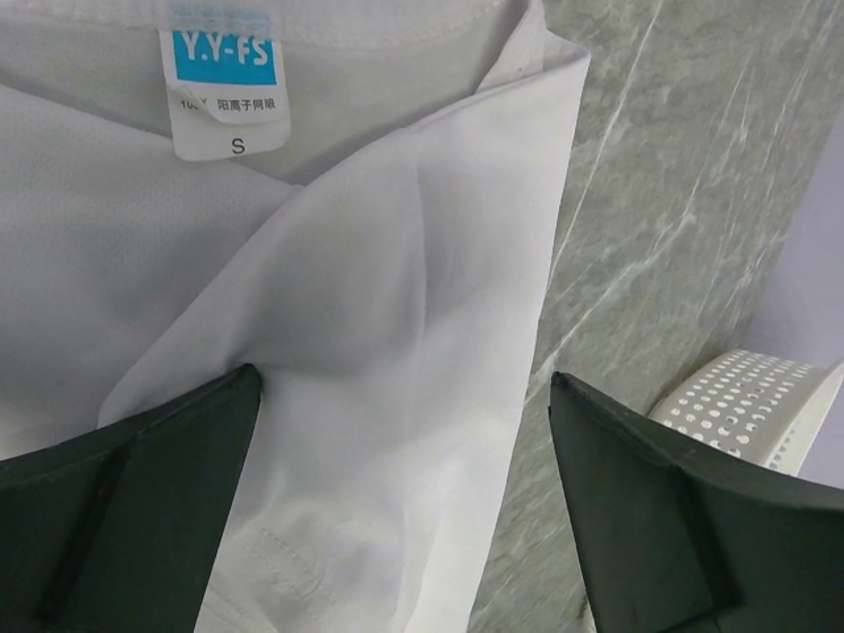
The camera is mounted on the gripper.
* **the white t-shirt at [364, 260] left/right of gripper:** left
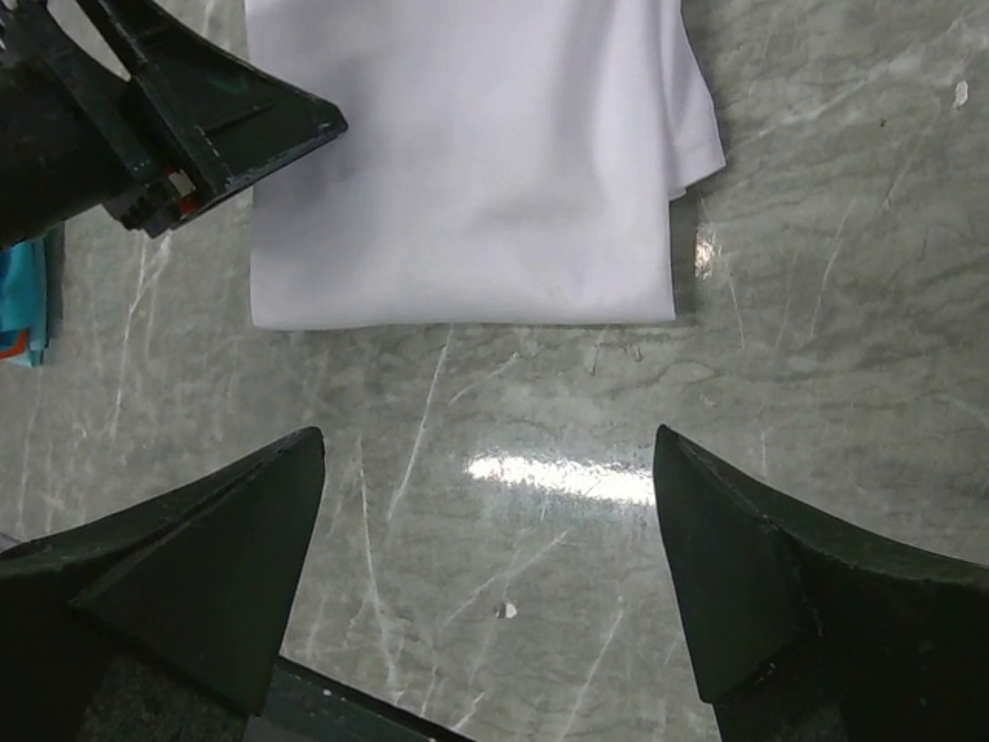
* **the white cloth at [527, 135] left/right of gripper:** right
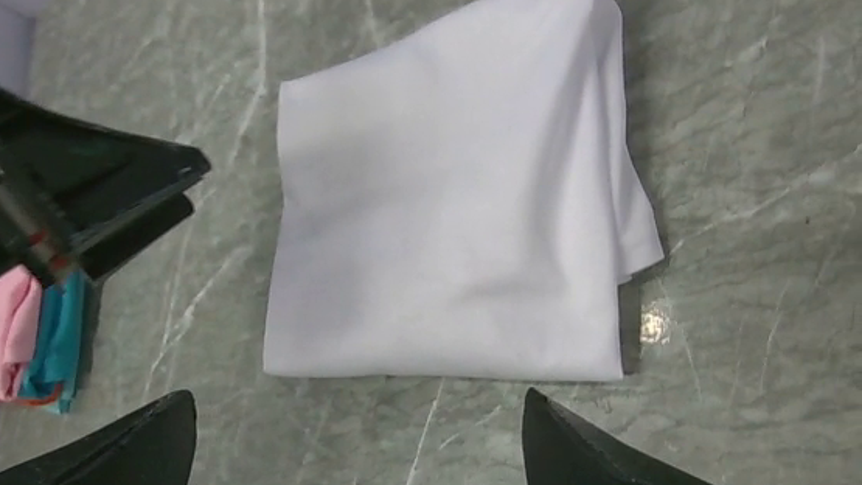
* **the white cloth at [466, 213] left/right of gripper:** right
